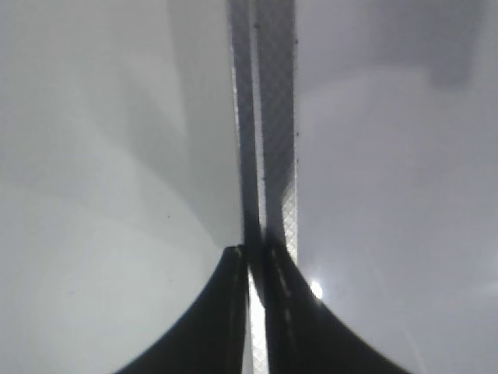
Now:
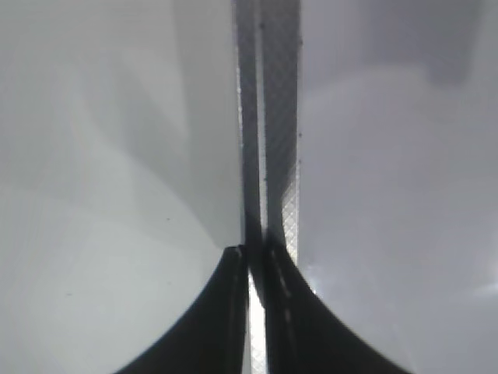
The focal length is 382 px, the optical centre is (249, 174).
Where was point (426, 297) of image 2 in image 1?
[430, 294]
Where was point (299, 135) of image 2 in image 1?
[297, 134]
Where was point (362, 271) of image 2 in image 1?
[365, 269]
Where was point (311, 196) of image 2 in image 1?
[312, 194]
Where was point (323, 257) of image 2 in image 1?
[325, 255]
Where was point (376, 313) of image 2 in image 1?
[379, 311]
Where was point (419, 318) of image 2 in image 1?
[424, 315]
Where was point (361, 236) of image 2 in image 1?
[363, 234]
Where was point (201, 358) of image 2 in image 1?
on the gripper
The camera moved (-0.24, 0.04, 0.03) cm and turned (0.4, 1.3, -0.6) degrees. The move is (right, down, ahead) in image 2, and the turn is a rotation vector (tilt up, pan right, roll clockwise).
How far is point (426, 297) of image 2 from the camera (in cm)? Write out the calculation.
In image 1: (430, 294)
Lens distortion: small
Without the rotation = (430, 294) rotated by (-0.4, -1.3, 0.6) degrees = (419, 298)
Disparity in x = 419 - 426 = -7 px, too small to triangulate
Estimated depth: about 13.5 cm
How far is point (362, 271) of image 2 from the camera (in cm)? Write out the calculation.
In image 1: (365, 269)
Lens distortion: small
Without the rotation = (365, 269) rotated by (-0.4, -1.3, 0.6) degrees = (355, 272)
Disparity in x = 355 - 362 = -7 px, too small to triangulate
Estimated depth: about 12.8 cm
